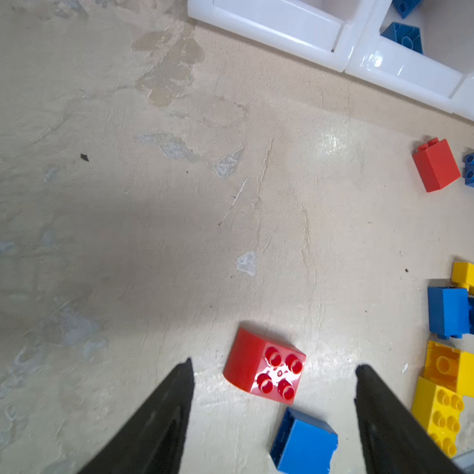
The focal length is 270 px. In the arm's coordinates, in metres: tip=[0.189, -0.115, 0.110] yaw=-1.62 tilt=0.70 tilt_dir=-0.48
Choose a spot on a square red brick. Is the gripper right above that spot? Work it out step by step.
Square red brick: pixel (250, 356)
Spot straight below the gripper: (225, 329)
Gap right in the picture ≈ 0.015 m
Gap up in the picture ≈ -0.015 m
Picture right, in the arm's axes = (cos(yaw), sin(yaw)) = (cos(-1.62), sin(-1.62)) = (-0.049, -0.999)
Picture up, in the arm's axes = (-sin(yaw), cos(yaw)) = (0.999, -0.049)
Move = gap right * picture right + gap up * picture up = 0.015 * (-0.049, -0.999) + (-0.015) * (0.999, -0.049) = (-0.016, -0.014) m
Target = tip + move = (0.189, -0.115) + (-0.016, -0.014) = (0.173, -0.129) m
Length of the move = sqrt((-0.016)^2 + (-0.014)^2) = 0.021 m
Lined up (within 0.02 m)? 0.021 >= 0.02, so no
